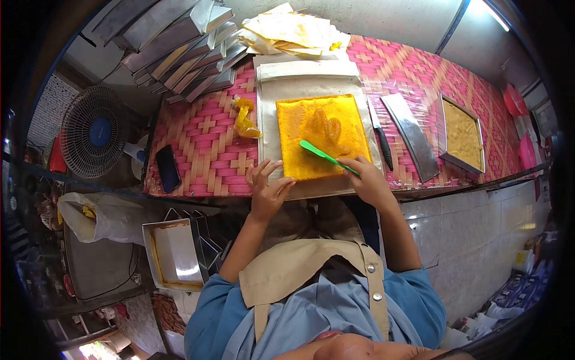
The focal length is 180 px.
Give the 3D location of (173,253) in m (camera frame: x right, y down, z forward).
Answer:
(-0.382, 0.257, 0.512)

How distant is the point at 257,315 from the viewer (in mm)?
191

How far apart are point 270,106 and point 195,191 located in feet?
1.045

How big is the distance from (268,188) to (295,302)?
23.3 centimetres

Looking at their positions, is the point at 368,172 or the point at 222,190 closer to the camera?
the point at 368,172

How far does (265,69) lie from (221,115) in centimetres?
19.2

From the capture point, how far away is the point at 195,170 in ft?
1.600

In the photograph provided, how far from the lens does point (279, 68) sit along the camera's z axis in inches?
18.39

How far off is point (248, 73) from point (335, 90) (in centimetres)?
28.9

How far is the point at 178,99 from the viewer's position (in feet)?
1.777

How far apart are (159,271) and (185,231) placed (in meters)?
0.219

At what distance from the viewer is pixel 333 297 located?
0.203m

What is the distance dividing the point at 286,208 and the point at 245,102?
12.56 inches

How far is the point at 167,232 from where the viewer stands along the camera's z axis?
52.3cm

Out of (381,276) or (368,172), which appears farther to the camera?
(368,172)

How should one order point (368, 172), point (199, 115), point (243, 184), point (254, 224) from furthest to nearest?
point (199, 115), point (243, 184), point (254, 224), point (368, 172)

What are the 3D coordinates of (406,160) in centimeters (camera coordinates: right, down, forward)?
(34.0, -4.9, 42.6)

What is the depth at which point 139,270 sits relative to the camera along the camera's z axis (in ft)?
3.233

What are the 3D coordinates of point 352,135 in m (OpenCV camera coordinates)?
(0.169, -0.107, 0.422)

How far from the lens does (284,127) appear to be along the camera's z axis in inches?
17.47

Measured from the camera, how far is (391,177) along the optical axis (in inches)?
16.70

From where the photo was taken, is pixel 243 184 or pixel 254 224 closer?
pixel 254 224

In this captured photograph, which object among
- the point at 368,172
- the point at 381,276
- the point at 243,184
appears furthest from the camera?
the point at 243,184
